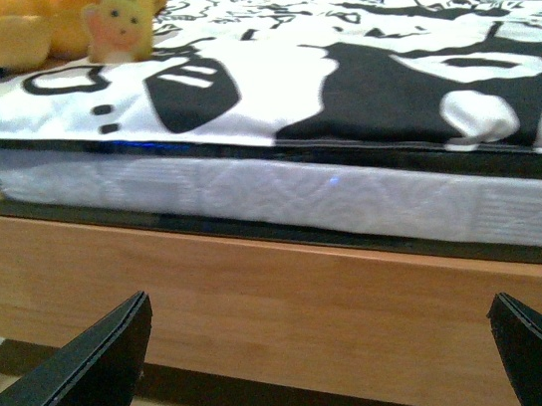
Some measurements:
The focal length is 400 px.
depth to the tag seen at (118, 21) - 13.1 inches
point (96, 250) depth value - 12.8 inches
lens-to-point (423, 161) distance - 9.6 inches
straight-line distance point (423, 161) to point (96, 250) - 10.2 inches
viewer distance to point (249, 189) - 11.1 inches
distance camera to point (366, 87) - 11.1 inches
